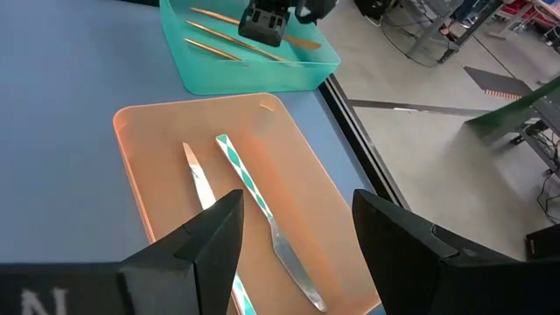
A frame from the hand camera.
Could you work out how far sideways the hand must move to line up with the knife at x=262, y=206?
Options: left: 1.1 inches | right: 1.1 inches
left: 1.1 inches

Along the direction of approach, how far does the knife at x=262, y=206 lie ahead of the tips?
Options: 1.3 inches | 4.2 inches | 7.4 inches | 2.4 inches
7.4 inches

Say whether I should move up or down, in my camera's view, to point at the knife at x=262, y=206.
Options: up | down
down

